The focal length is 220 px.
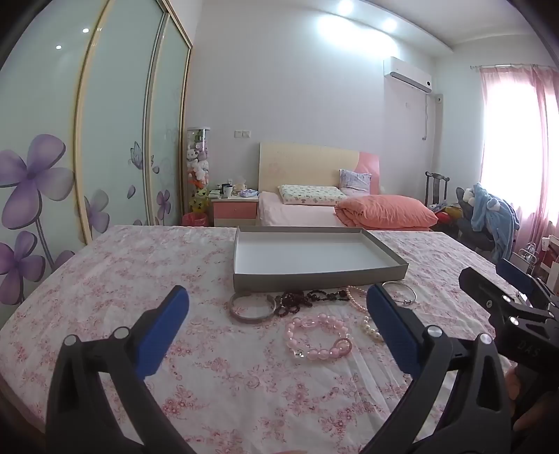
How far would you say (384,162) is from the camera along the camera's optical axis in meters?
2.542

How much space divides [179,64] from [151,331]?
2501 mm

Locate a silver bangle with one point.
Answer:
(399,291)

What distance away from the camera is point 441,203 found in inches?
86.31

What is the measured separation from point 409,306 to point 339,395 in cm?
21.1

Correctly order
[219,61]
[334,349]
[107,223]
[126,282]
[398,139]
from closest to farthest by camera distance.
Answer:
[334,349] < [126,282] < [107,223] < [219,61] < [398,139]

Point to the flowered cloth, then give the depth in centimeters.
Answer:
(140, 279), 31.8 centimeters

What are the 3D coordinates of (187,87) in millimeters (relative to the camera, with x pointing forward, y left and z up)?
(1906, 1043, 1601)

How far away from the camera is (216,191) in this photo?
2191 mm

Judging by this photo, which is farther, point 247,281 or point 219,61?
point 219,61

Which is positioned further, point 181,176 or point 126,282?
point 181,176

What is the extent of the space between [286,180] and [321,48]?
179.2 centimetres

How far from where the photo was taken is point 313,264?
0.423 meters

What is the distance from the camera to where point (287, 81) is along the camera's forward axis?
205.1cm

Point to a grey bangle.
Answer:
(252, 309)

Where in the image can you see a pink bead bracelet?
(318, 336)

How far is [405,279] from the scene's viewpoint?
374 millimetres

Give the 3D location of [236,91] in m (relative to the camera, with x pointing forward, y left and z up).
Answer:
(2.022, 0.471, 1.530)

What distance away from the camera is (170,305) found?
83 mm

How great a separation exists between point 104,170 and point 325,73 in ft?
8.104

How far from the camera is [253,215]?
2163 millimetres
